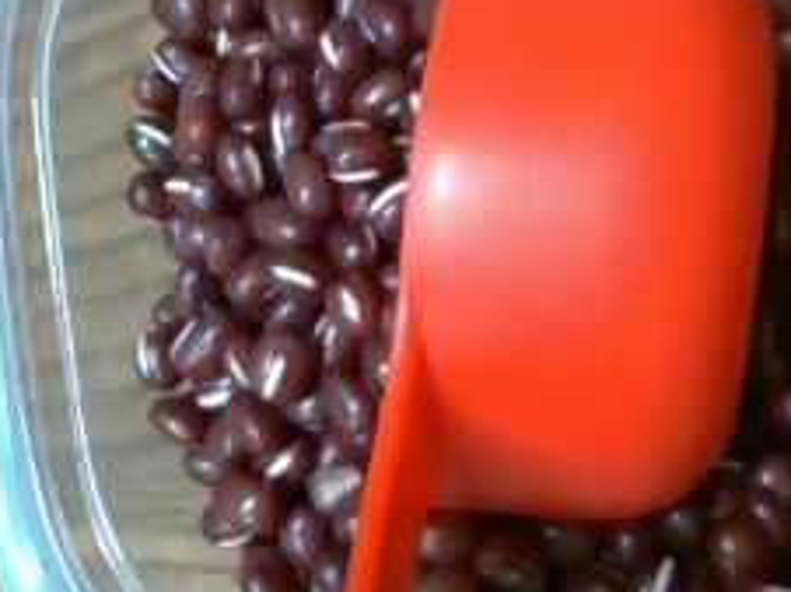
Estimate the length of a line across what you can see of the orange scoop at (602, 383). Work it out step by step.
Real size ≈ 3.0 cm
Edges: (392, 352), (735, 404)
Apparent size = √((735 - 392)² + (404 - 352)²) = 347 px
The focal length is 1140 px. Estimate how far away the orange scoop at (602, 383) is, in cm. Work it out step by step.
Depth = focal length × real size / apparent size = 1140 × 3.0 / 347 = 9.9 cm
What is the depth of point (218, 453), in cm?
12.8
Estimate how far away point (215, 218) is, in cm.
12.9
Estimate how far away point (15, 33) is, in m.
0.12
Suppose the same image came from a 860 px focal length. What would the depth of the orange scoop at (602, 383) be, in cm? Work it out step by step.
Depth = focal length × real size / apparent size = 860 × 3.0 / 347 = 7.4 cm
